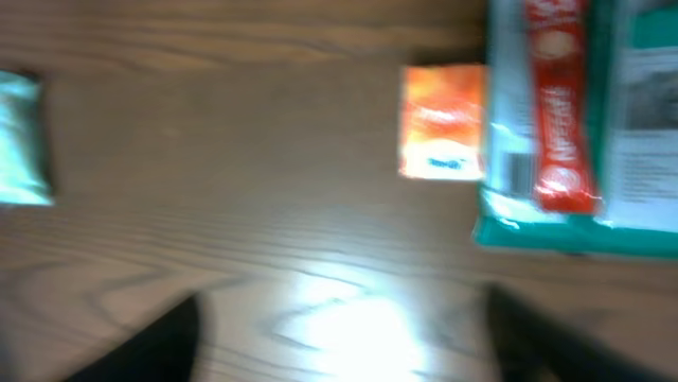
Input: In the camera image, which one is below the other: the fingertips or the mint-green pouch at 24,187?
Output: the fingertips
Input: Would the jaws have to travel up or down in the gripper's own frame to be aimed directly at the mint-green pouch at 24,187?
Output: down
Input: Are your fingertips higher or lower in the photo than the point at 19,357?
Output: higher
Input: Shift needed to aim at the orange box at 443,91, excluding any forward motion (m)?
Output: 0.068 right, 0.037 up
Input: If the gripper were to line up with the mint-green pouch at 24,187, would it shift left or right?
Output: left
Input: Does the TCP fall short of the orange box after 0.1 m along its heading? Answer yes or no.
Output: yes
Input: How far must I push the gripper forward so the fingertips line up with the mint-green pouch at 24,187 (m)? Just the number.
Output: 0.217
